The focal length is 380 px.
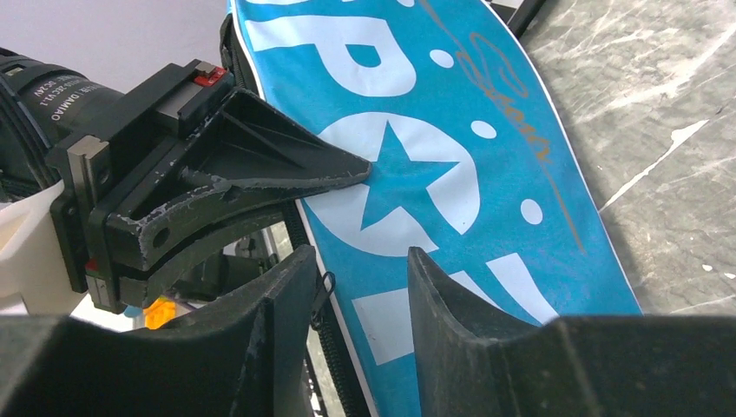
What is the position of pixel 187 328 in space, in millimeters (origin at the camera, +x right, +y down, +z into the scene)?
(-35, 22, 69)

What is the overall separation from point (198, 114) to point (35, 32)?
55.6 centimetres

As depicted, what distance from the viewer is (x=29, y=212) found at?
11.0cm

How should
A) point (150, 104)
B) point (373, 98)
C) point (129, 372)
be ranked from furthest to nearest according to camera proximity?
1. point (373, 98)
2. point (150, 104)
3. point (129, 372)

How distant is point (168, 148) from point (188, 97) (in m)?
0.03

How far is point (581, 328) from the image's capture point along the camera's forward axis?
1.29 inches

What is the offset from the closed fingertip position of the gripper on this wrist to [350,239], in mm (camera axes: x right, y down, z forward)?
(-6, -3, 28)

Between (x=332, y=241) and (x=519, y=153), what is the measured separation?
0.15m

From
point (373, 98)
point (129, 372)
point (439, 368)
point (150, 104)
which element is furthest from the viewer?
point (373, 98)

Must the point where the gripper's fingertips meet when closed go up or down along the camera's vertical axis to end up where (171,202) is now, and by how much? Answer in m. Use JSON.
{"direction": "up", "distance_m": 0.020}

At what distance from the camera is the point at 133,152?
131mm

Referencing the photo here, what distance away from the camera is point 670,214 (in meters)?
0.25

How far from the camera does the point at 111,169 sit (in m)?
0.12

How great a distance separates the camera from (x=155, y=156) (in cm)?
13.8

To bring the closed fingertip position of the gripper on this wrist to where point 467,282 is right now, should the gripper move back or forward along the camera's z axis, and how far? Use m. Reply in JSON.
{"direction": "forward", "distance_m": 0.037}

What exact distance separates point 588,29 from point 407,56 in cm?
18.0

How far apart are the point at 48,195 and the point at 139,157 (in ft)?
0.10

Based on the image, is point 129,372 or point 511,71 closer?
point 129,372

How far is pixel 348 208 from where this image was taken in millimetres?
189

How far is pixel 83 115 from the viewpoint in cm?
13.7

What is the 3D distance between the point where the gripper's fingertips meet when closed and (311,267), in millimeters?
26

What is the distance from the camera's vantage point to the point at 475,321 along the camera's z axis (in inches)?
2.94

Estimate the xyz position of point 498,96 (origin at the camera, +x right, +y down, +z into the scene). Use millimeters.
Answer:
(93, -82, 281)

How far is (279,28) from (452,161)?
135 millimetres

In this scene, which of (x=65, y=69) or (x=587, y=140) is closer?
(x=65, y=69)

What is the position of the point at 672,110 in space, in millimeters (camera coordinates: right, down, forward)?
(212, -68, 265)

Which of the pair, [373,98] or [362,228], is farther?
[373,98]
